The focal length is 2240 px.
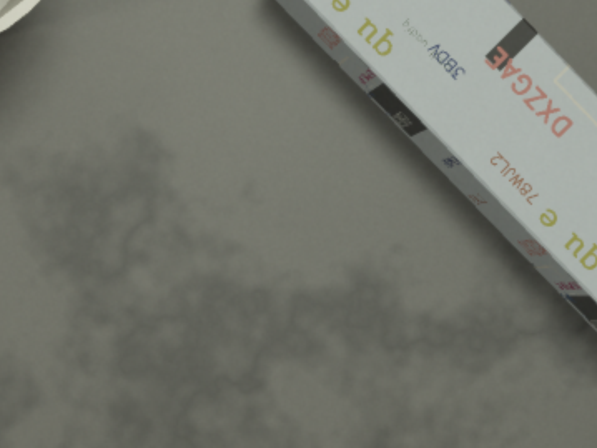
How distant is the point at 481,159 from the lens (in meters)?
0.631

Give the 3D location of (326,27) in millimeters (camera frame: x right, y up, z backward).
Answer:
(8, 56, -634)

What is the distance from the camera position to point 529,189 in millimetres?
633

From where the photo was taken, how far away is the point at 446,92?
631 mm

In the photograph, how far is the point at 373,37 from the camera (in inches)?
24.78

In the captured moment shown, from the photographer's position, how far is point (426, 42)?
0.631 metres

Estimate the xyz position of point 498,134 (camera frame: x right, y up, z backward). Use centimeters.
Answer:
(5.7, 2.5, -63.2)

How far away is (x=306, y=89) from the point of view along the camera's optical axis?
26.20 inches

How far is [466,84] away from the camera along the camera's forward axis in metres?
0.632

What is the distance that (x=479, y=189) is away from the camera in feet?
2.103

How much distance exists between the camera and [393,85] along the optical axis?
0.630m
